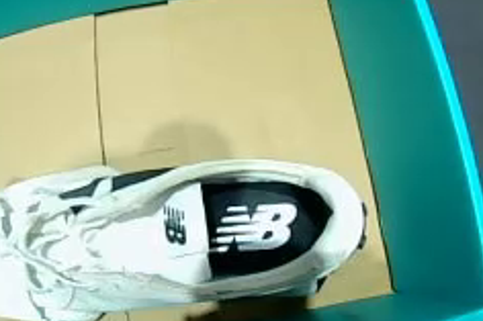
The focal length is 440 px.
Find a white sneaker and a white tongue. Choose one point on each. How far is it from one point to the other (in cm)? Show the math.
White sneaker: at (80, 246), depth ≈ 22.9 cm
White tongue: at (166, 242), depth ≈ 22.2 cm
Gap across the image ≈ 5.6 cm
Depth gap = 22.9 − 22.2 = 0.7 cm
Total distance = √(gap across the image² + depth gap²) = √(5.6² + 0.7²) = 5.6 cm
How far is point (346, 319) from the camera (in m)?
0.26
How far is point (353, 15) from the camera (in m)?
0.33
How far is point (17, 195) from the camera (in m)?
0.24
